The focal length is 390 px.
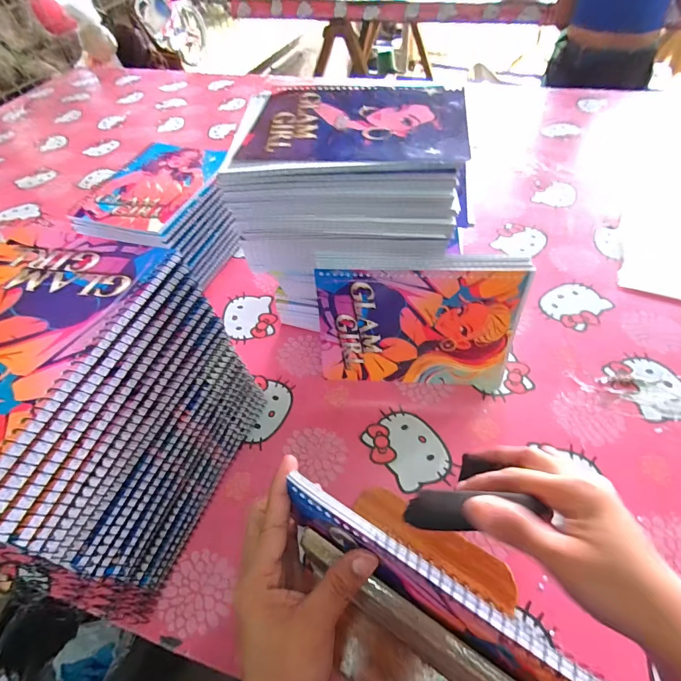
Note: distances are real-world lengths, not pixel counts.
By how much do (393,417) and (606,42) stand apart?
1.554 m

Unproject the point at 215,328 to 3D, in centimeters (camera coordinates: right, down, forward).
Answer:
(-10.8, -1.0, 33.5)

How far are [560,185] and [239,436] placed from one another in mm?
674

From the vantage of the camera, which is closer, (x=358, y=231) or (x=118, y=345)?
(x=118, y=345)

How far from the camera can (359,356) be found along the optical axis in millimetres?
433

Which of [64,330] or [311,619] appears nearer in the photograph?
[311,619]

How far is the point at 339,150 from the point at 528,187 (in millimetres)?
499

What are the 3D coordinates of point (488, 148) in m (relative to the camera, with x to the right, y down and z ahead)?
(0.296, -0.383, 0.772)

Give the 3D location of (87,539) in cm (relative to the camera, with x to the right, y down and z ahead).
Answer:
(-16.4, 12.9, 25.1)

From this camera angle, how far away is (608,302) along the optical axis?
1.644ft

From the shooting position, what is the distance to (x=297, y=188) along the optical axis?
0.330 metres

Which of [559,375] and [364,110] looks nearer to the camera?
[364,110]

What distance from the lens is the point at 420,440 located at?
0.404 m

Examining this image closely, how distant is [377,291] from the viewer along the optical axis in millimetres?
380

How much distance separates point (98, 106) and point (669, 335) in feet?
4.412

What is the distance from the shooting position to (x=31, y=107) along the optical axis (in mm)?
1095

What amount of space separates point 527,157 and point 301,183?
0.622 m

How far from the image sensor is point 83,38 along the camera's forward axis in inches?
49.06

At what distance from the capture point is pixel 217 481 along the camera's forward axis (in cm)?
38.2

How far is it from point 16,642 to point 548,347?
1.087 m

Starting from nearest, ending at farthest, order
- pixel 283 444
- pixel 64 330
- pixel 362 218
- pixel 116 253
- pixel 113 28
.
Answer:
pixel 64 330 < pixel 116 253 < pixel 362 218 < pixel 283 444 < pixel 113 28

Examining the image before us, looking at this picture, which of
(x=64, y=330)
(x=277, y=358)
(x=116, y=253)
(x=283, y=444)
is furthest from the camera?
(x=277, y=358)

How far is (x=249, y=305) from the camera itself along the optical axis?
1.781 ft
